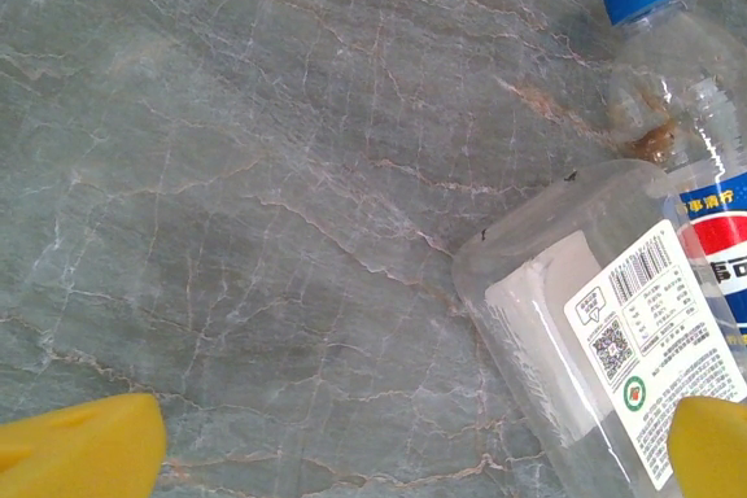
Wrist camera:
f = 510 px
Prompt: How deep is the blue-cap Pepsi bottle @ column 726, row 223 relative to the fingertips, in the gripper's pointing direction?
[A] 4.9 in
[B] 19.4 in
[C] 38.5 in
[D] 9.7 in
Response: A

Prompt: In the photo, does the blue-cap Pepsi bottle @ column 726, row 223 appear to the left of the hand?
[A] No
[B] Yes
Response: A

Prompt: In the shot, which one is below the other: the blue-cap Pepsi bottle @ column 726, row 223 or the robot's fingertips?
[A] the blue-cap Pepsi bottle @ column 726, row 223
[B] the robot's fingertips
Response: B

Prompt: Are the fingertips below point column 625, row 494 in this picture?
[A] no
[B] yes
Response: A

